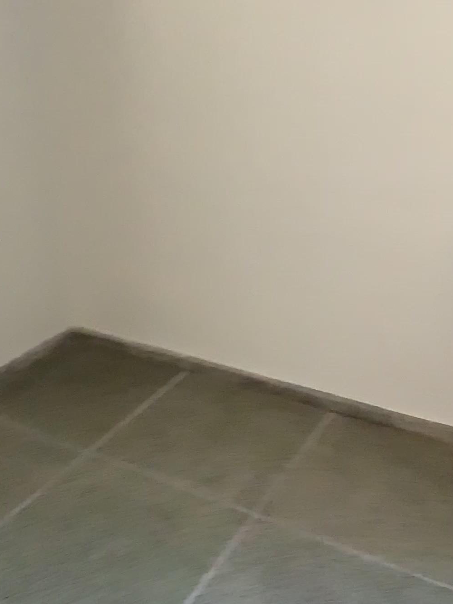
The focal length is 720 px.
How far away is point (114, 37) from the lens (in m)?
2.73

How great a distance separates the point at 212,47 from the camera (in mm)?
2554

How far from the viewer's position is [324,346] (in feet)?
9.15

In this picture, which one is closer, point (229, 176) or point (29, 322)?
point (229, 176)

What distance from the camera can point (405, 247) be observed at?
2.49 meters

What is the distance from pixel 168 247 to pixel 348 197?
2.68 feet

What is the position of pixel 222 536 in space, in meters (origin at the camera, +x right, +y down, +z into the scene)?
(-0.01, 0.71, 2.23)

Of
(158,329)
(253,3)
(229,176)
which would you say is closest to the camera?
(253,3)

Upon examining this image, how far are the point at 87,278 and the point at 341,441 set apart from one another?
4.44ft

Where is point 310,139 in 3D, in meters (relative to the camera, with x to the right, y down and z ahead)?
(0.30, -0.57, 2.51)

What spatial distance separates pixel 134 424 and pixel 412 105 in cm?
153

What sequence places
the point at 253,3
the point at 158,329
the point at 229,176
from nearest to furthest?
1. the point at 253,3
2. the point at 229,176
3. the point at 158,329

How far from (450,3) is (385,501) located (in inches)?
61.6

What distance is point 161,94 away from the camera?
2722mm

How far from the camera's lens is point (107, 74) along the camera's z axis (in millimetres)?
2806

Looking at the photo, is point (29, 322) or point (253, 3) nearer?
point (253, 3)

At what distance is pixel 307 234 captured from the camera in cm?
265

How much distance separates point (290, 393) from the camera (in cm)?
293

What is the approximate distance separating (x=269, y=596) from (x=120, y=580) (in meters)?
0.42

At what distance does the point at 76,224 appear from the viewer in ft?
10.4

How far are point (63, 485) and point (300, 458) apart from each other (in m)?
0.82

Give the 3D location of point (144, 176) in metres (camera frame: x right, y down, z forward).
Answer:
(-0.33, -0.51, 2.90)
